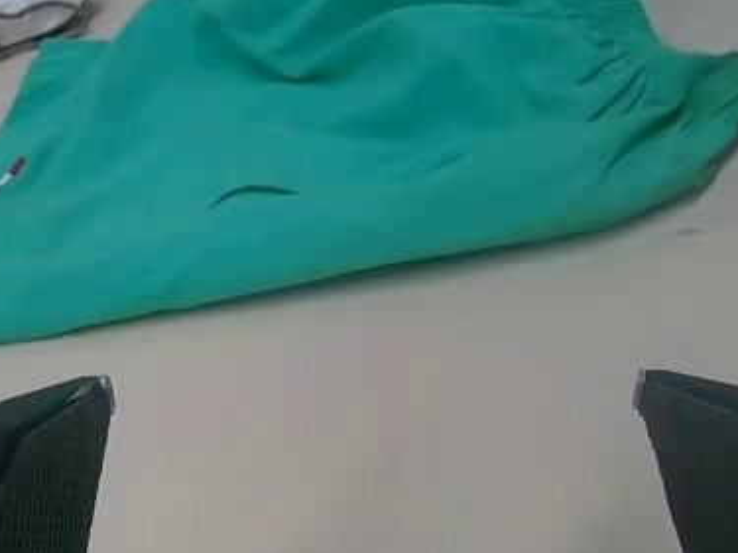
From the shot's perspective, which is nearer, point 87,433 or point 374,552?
point 87,433

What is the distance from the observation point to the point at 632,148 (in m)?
0.25

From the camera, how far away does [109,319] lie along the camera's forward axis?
0.25m

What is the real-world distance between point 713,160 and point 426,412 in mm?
126

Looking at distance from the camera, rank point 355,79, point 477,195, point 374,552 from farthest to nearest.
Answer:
1. point 355,79
2. point 477,195
3. point 374,552

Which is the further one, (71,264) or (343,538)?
(71,264)

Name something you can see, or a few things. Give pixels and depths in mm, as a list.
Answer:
- fabric [6,180]: 332 mm

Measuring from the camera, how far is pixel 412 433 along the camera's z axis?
192mm

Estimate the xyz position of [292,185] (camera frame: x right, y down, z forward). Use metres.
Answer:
(-0.028, -0.032, 0.283)

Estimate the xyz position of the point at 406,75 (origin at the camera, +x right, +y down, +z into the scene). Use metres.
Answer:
(0.014, -0.079, 0.313)

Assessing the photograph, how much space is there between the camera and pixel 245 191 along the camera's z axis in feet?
0.94

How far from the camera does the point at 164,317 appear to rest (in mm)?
248

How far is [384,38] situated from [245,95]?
2.72 inches

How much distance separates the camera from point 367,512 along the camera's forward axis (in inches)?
6.84

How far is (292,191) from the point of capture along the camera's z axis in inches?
10.88

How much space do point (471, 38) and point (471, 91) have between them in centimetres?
2.1

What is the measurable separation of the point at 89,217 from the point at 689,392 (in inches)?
10.00

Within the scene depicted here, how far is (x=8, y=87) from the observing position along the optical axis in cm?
46.1
